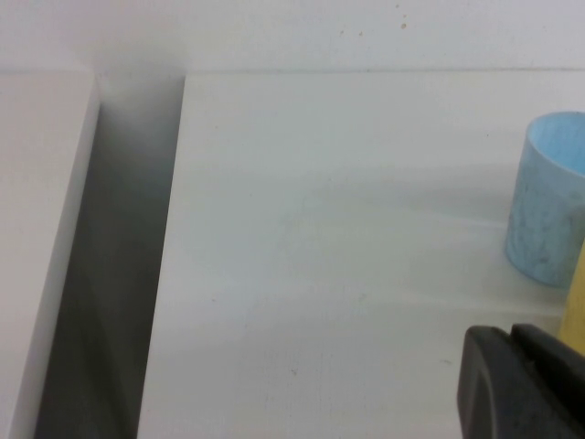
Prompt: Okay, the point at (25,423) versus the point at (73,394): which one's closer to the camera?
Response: the point at (25,423)

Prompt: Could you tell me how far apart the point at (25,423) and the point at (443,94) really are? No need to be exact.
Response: ~46 centimeters

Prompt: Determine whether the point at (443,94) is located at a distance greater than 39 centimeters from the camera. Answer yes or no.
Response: yes

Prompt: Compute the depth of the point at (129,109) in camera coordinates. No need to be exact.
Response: ~61 centimeters

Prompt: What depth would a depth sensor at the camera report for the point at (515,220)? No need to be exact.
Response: ~34 centimeters

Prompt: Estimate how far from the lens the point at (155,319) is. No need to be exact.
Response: ~32 centimeters

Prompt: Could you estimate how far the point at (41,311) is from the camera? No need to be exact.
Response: ~34 centimeters

